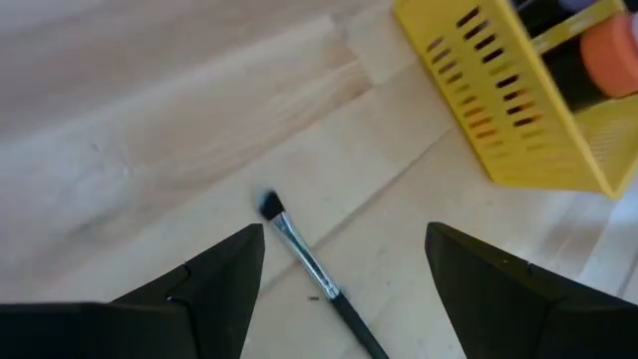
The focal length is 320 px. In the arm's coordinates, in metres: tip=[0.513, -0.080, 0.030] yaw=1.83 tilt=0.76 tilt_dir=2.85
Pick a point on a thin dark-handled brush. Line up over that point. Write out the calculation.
Thin dark-handled brush: at (311, 268)
Going straight down, the gripper lands at: (306, 247)
Error right in the image ≈ 0.003 m
Error up in the image ≈ -0.008 m
Image right, in the arm's axes = (cos(yaw), sin(yaw)) = (cos(1.83), sin(1.83)) = (-0.256, 0.967)
Image up, in the arm's axes = (-sin(yaw), cos(yaw)) = (-0.967, -0.256)
Move = error right · image right + error up · image up = 0.003 · (-0.256, 0.967) + (-0.008) · (-0.967, -0.256) = (0.007, 0.005) m
Goal = tip + move = (0.513, -0.080) + (0.007, 0.005) = (0.520, -0.075) m
Length of the move = √(0.007² + 0.005²) = 0.009 m
Lined up already (within 0.02 m)? 0.009 < 0.02, so yes
